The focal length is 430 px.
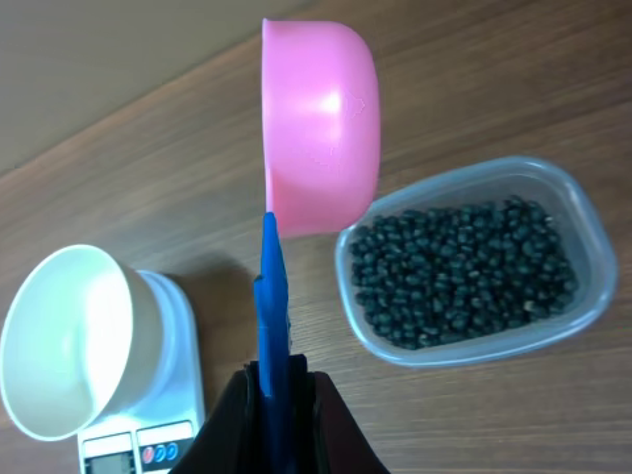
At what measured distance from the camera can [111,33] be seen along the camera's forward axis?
46.6 cm

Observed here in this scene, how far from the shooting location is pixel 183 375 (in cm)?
39.0

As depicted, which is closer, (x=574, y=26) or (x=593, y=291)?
(x=593, y=291)

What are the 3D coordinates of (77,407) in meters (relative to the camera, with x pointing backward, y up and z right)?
(-0.389, -0.163, -0.228)

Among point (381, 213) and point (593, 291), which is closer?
point (593, 291)

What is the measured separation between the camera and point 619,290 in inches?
12.09

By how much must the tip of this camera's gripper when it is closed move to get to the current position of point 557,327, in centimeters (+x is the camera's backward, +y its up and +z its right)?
(-16.0, -1.7, 14.5)

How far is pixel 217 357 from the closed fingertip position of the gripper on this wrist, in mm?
337

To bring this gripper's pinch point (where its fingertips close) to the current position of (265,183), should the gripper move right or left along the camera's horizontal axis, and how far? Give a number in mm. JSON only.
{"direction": "left", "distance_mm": 46}

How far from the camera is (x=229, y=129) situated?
0.480 metres

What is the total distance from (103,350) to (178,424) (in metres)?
0.110

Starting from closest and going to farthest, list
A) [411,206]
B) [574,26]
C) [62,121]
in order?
[411,206] → [574,26] → [62,121]

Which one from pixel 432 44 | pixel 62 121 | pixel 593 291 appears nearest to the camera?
pixel 593 291

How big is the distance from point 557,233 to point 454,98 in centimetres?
15.7

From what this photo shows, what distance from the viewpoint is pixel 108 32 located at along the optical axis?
1.520 feet

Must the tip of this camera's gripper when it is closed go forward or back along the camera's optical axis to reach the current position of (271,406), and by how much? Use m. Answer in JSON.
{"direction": "back", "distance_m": 0.018}

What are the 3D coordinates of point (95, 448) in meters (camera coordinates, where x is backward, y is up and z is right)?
(-0.408, -0.211, -0.220)

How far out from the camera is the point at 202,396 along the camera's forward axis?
39.0cm

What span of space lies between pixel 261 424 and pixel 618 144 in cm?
36.1

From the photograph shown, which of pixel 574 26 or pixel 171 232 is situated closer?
pixel 574 26

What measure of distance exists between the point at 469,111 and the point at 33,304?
448mm

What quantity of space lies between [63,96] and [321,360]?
0.470 m

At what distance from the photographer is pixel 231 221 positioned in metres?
0.446

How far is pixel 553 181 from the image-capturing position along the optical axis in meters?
0.274

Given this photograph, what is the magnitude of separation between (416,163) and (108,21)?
368 millimetres

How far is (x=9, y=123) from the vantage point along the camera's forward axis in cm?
55.1

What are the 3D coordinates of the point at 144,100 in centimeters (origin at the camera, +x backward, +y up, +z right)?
(-55.2, 18.2, -23.0)
